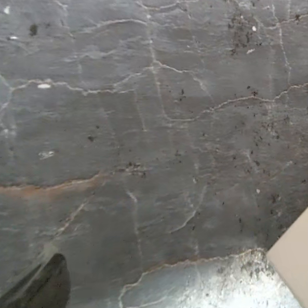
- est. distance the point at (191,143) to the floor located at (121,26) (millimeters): 42
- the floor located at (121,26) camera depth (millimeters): 111
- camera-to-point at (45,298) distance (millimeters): 101
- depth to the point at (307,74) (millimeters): 119
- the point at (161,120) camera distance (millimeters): 118
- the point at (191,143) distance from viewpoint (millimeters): 120
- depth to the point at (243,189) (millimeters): 125
